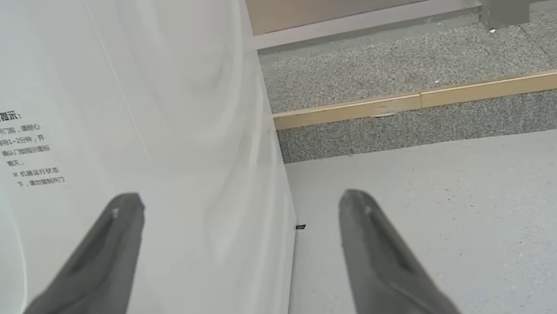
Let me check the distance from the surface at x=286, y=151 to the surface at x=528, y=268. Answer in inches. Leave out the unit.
19.2
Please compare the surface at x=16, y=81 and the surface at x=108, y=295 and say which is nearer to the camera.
surface at x=108, y=295
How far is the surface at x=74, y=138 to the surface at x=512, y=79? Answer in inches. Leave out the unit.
33.8
